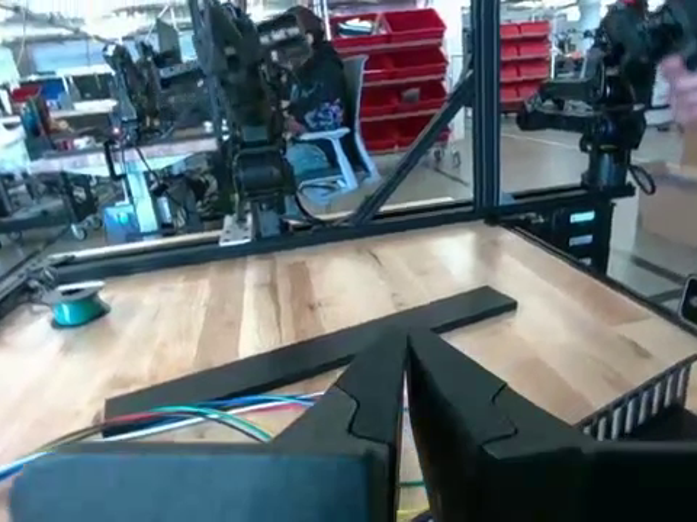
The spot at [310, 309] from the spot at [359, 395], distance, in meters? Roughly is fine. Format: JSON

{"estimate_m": 0.5}

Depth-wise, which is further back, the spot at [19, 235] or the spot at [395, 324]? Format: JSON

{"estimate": "spot at [19, 235]"}

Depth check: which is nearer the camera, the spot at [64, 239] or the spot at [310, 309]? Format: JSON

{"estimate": "spot at [310, 309]"}

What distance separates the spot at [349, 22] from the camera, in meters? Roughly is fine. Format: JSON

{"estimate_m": 3.4}

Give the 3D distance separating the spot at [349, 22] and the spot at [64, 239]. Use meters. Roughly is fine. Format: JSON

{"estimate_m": 2.7}

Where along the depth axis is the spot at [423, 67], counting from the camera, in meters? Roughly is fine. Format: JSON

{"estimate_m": 3.5}

